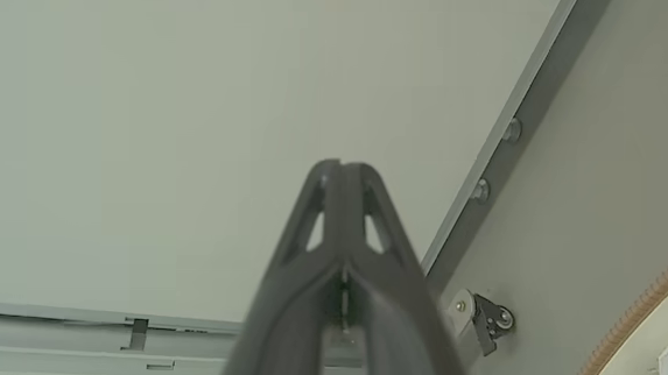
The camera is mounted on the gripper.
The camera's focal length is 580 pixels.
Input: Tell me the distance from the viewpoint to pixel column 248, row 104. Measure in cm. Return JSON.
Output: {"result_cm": 68.6}
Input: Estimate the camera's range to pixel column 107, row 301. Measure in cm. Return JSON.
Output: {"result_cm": 85.4}
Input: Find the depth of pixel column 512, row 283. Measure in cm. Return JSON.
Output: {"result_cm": 81.8}
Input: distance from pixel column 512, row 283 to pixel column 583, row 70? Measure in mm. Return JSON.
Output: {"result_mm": 306}
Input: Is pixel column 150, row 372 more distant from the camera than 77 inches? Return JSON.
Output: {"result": false}
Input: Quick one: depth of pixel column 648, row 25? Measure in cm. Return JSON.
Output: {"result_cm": 62.8}
